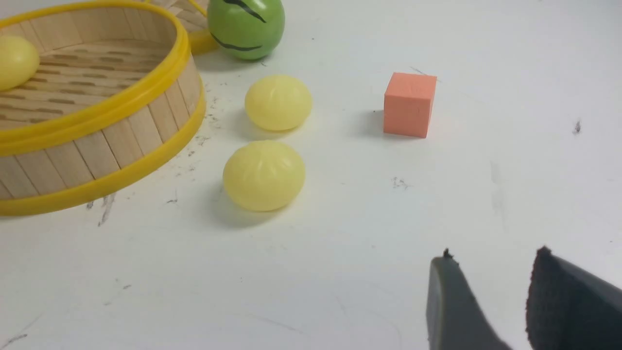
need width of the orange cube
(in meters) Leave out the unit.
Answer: 0.036
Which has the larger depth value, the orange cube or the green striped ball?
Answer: green striped ball
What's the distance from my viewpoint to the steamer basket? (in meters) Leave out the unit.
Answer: 0.309
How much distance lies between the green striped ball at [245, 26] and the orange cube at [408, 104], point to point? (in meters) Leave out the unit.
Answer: 0.175
